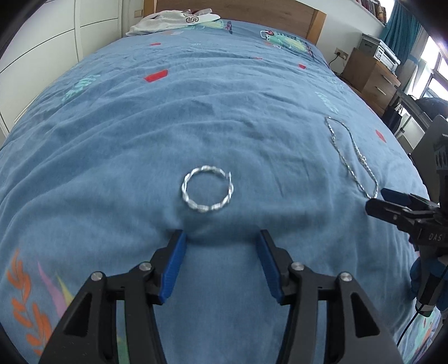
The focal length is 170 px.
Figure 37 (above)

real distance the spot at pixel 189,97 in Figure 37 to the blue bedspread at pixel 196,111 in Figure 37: 2.8cm
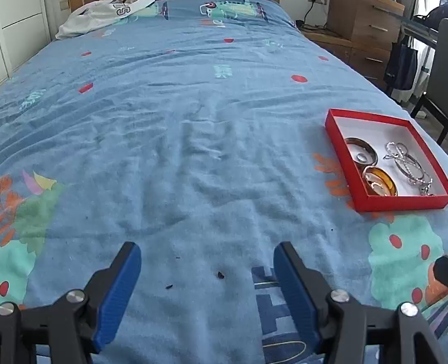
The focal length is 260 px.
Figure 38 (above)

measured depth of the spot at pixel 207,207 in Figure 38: 31.3cm
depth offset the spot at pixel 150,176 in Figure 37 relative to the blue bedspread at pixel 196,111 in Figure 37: -4.6cm
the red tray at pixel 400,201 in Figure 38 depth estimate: 30.0cm
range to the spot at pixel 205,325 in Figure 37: 8.1cm
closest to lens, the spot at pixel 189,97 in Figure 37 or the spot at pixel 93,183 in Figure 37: the spot at pixel 93,183 in Figure 37
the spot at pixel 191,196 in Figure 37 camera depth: 12.3cm
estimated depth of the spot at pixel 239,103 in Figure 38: 48.3cm
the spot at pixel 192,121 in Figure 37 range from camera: 16.2cm
